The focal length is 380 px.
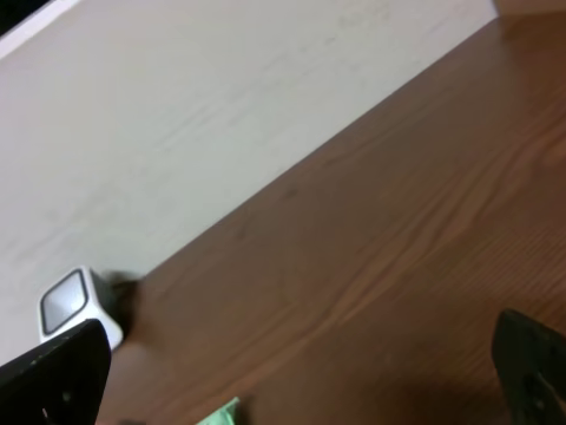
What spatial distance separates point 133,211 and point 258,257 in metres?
0.242

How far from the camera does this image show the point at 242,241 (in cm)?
52.9

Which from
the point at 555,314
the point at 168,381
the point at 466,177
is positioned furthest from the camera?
the point at 168,381

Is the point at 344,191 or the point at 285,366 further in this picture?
the point at 344,191

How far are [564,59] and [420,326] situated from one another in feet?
1.200

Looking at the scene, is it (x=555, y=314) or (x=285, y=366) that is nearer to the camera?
(x=555, y=314)

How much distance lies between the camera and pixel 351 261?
14.61 inches

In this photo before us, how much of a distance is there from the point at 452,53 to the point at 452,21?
0.052m

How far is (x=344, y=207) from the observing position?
448mm

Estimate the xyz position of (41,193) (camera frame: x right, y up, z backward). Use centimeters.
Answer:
(-34.7, 2.8, -55.6)

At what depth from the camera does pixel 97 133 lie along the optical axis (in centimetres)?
54.6

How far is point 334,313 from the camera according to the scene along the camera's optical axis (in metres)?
0.334

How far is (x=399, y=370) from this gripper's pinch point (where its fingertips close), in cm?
19.6

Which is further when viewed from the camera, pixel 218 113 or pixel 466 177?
pixel 218 113

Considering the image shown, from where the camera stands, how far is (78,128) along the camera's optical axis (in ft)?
1.764

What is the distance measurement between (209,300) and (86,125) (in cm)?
30.2

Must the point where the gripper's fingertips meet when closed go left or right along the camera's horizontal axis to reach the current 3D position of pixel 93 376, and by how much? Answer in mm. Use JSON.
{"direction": "left", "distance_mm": 46}

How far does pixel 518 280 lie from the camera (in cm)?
25.6

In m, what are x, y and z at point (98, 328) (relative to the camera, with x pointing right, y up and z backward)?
(-0.044, -0.028, -0.092)

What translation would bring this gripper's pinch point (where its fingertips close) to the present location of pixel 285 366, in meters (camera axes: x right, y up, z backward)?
(0.000, -0.094, -0.225)

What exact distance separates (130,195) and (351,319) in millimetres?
412

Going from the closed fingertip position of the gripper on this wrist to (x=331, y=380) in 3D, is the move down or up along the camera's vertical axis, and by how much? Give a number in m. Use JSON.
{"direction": "down", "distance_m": 0.091}

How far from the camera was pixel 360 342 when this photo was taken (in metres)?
0.295

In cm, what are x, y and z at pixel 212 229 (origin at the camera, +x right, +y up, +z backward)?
(-11.1, -2.7, -61.5)

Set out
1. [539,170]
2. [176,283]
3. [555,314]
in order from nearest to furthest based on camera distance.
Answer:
[555,314]
[539,170]
[176,283]

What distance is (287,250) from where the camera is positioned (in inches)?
17.63

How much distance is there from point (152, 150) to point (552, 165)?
49.5 cm
